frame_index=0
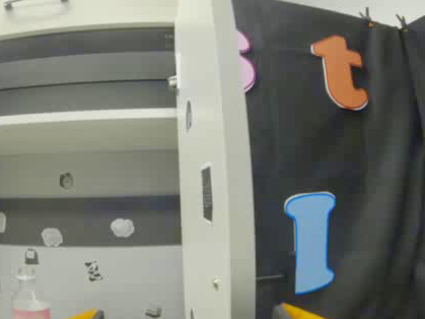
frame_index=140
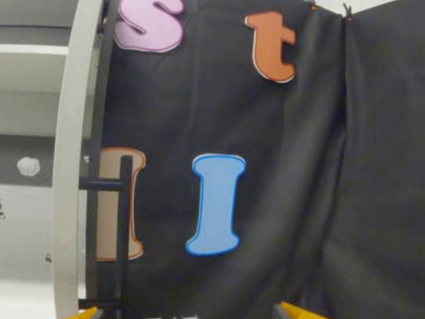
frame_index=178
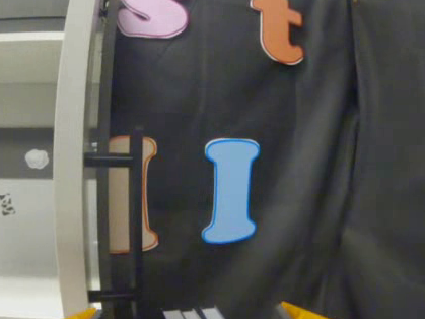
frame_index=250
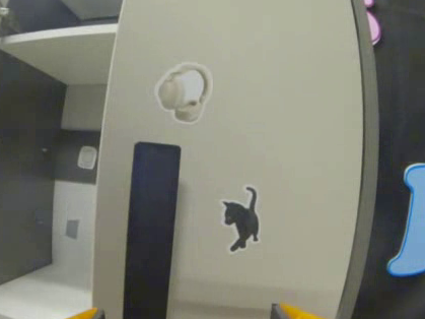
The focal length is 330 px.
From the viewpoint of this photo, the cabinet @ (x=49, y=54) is 40.8 cm away.
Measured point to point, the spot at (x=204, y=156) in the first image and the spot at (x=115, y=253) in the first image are 47.0 cm apart.
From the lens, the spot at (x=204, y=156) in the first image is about 25.5 cm away.
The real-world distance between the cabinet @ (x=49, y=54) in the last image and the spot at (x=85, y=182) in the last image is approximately 29.2 cm.
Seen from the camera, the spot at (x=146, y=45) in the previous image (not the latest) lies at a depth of 75.8 cm.
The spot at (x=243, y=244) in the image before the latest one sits 84.8 cm from the camera.
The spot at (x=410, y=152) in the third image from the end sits 71.5 cm from the camera.
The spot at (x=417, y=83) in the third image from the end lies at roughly 70.5 cm from the camera.
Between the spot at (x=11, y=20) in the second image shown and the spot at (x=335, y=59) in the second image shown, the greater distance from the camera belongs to the spot at (x=335, y=59) in the second image shown.
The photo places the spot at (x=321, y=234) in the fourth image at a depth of 25.5 cm.
